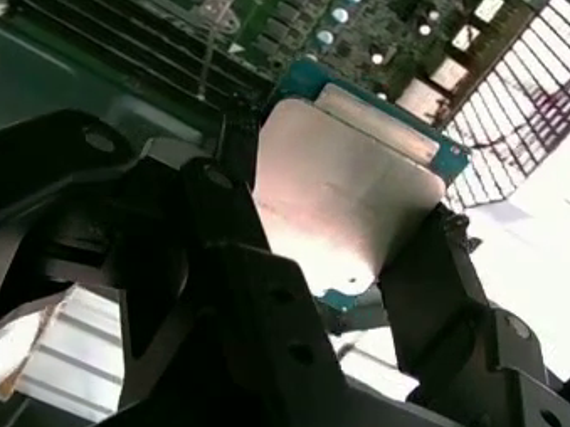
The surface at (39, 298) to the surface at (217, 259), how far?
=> About 1.2 inches
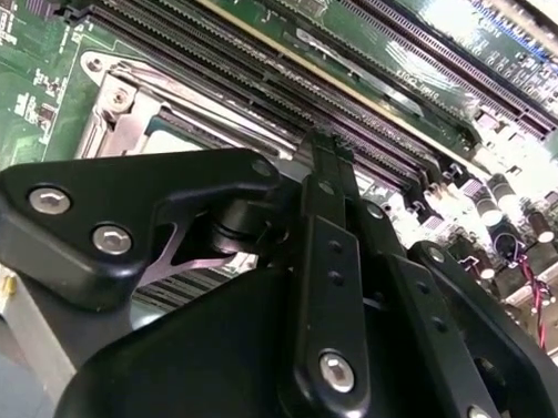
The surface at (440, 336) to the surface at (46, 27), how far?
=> About 6.0 inches
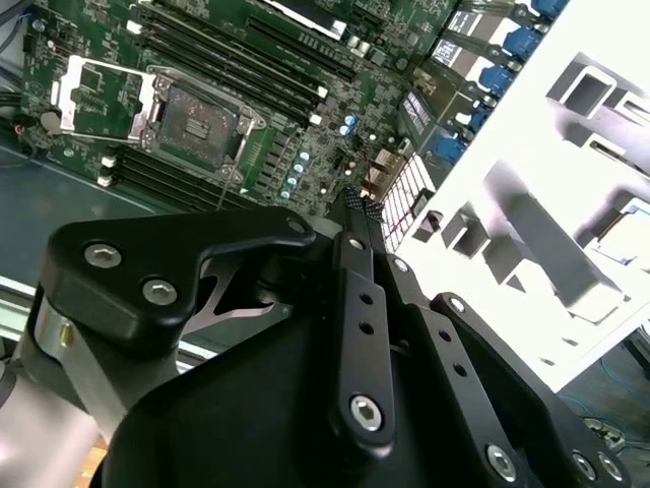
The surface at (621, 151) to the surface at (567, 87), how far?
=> About 3.4 inches
